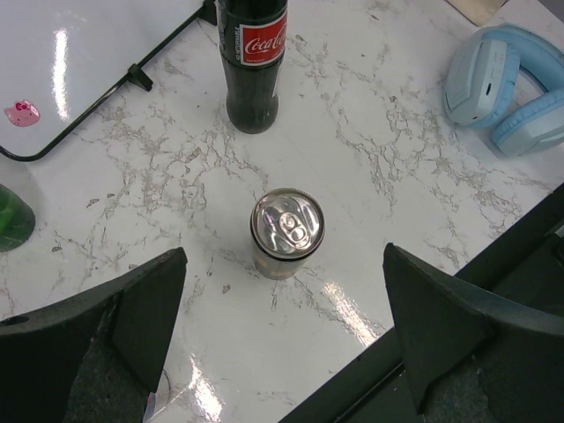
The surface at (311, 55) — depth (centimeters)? About 49.2 cm from the camera.
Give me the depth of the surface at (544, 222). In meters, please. The depth is 0.445 m.
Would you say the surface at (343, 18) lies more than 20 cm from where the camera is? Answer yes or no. yes
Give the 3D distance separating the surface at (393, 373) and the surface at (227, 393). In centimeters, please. Approximately 17.5 cm.
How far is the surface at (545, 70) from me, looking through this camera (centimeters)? The depth is 49.3 cm.
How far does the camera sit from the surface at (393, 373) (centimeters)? Depth: 36.7 cm.
